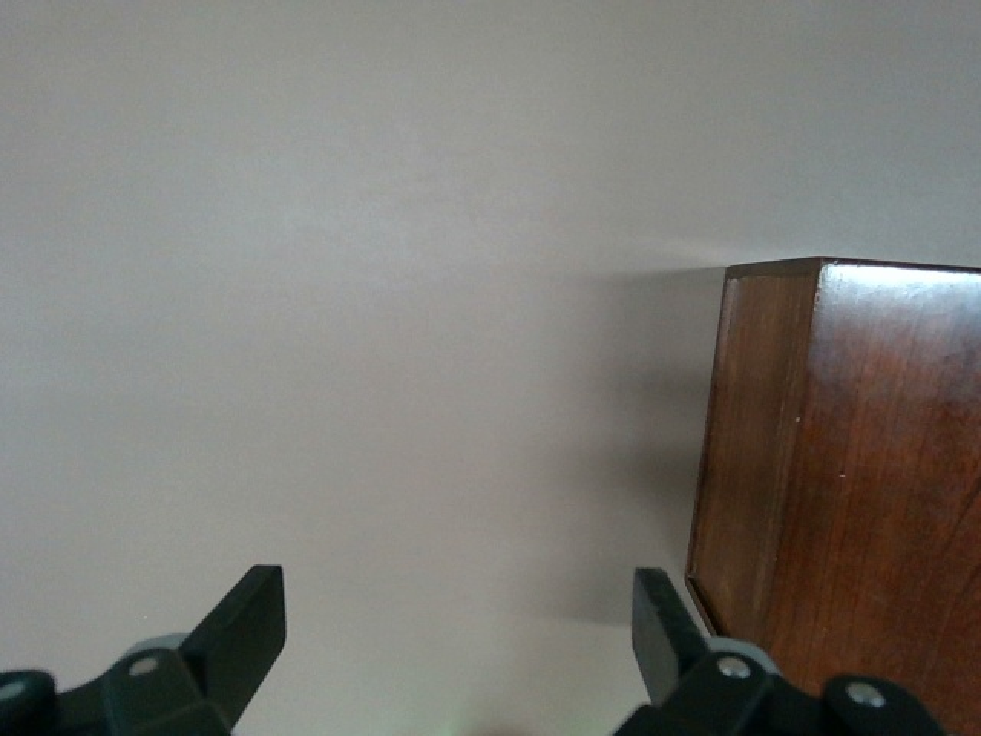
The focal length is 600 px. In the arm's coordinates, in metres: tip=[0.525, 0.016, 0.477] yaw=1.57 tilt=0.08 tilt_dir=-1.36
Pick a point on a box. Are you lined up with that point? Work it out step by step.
Box: pixel (836, 476)
Spot straight below the gripper: (521, 385)
Gap right in the picture ≈ 0.231 m
Gap up in the picture ≈ -0.042 m
Picture right, in the arm's axes = (cos(yaw), sin(yaw)) = (cos(1.57), sin(1.57)) = (0.001, 1.000)
Picture up, in the arm's axes = (-sin(yaw), cos(yaw)) = (-1.000, 0.001)
Move = gap right * picture right + gap up * picture up = 0.231 * (0.001, 1.000) + (-0.042) * (-1.000, 0.001) = (0.042, 0.231) m
Goal = tip + move = (0.525, 0.016) + (0.042, 0.231) = (0.567, 0.247) m
Distance to move = sqrt(0.042^2 + 0.231^2) = 0.235 m
Lined up (within 0.02 m)? 0.235 >= 0.02, so no
